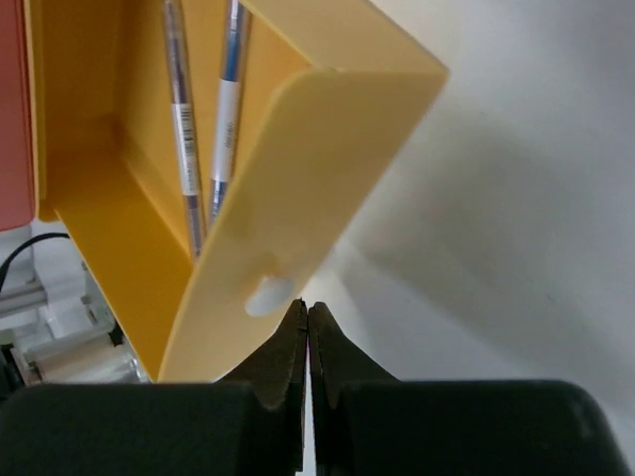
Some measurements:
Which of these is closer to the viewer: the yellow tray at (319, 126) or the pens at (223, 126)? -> the yellow tray
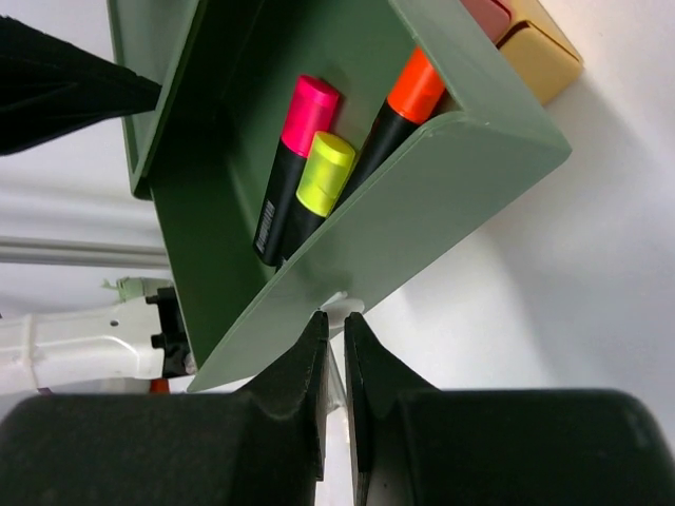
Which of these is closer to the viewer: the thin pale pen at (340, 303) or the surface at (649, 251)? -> the thin pale pen at (340, 303)
